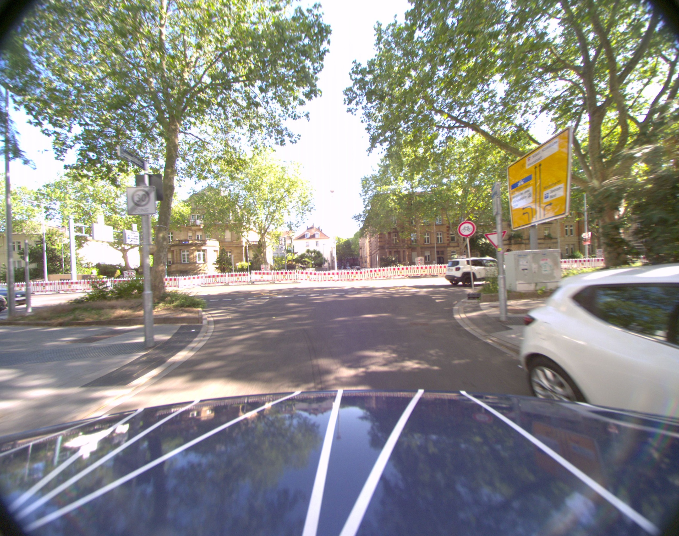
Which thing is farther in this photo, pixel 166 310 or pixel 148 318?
pixel 166 310

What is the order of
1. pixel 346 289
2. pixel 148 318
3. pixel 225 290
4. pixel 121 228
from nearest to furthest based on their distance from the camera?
pixel 148 318
pixel 346 289
pixel 225 290
pixel 121 228

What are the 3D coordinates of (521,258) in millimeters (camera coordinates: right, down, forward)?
(6385, -414, 8435)

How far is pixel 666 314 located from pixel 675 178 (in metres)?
4.72

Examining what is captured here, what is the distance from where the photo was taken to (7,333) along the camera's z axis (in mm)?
7104

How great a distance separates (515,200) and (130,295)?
1794 centimetres

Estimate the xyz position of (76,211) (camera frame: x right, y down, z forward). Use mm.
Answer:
(-31971, -7170, 28847)

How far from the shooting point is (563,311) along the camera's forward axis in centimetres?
223

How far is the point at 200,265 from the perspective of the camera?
41.1m

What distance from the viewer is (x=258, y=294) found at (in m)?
15.8

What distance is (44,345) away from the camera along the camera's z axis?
5.71m

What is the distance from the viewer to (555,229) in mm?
47175

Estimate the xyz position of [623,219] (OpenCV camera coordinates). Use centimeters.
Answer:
(567, -103, 478)

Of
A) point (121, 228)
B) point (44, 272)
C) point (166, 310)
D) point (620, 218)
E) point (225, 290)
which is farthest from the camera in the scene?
point (44, 272)

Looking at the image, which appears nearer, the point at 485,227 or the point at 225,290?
the point at 225,290

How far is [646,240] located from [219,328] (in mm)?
10219

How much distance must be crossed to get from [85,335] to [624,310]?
34.0 feet

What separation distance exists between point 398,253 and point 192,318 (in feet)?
134

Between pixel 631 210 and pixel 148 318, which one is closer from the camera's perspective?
pixel 631 210

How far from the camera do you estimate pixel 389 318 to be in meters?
7.45

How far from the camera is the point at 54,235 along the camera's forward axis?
39.6 m

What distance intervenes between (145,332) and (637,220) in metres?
11.8

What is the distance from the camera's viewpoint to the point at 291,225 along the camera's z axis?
3725 centimetres
